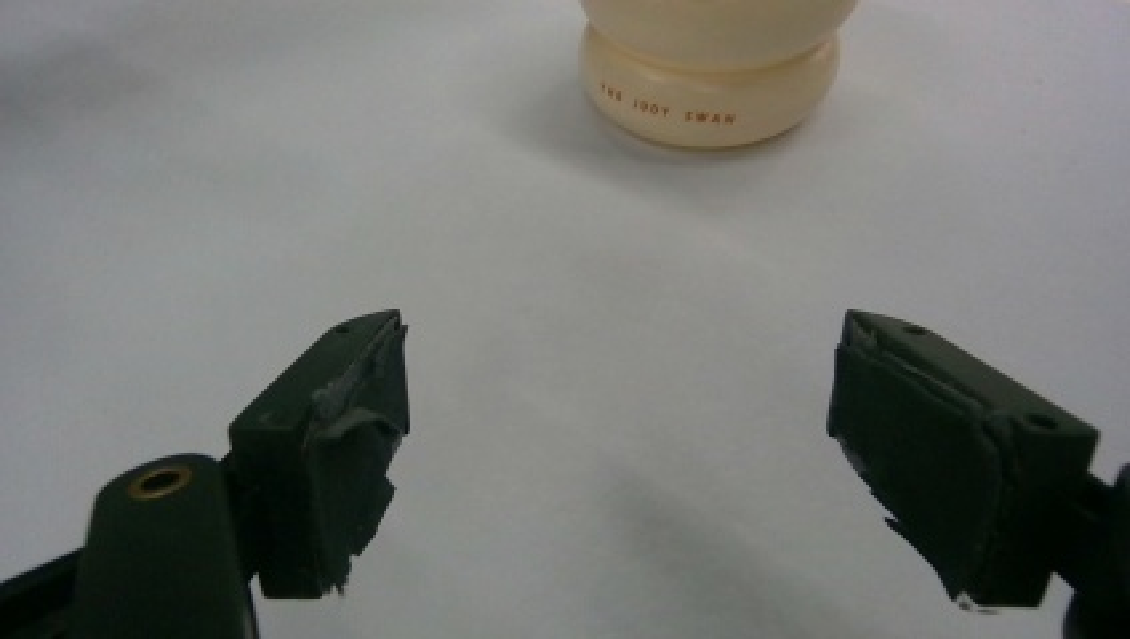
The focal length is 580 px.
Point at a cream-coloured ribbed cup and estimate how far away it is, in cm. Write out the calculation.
Position in the image: (707, 73)
Edge pixels: (582, 74), (832, 74)
Apparent size = 832 − 582 = 250 px
Physical size ≈ 9.4 cm
Distance = focal length × physical size / apparent size = 580 × 9.4 / 250 = 21.8 cm
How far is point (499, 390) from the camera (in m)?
0.17
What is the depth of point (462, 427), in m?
0.17
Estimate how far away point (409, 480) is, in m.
0.16
